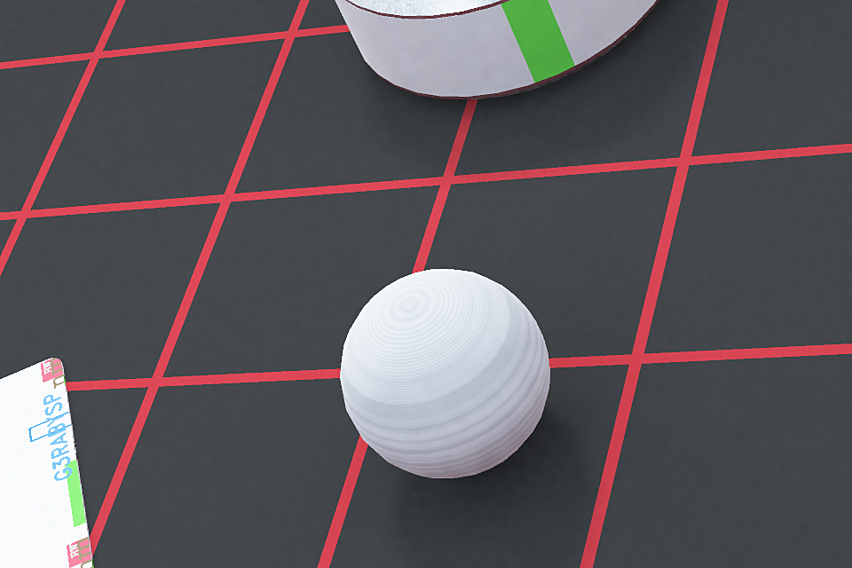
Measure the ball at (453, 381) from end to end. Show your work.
True size: about 4.2 cm
Edges: (371, 299), (518, 447)
Apparent size = sqrt((518 - 371)^2 + (447 - 299)^2) = 209 px
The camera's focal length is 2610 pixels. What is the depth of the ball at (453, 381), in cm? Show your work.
Depth = focal length * true size / apparent size = 2610 * 4.2 / 209 = 52.4 cm
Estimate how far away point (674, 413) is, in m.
0.53
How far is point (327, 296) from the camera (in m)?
0.59
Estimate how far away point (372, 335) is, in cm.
51.9
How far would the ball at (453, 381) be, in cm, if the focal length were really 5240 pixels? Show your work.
Depth = focal length * true size / apparent size = 5240 * 4.2 / 209 = 105.3 cm
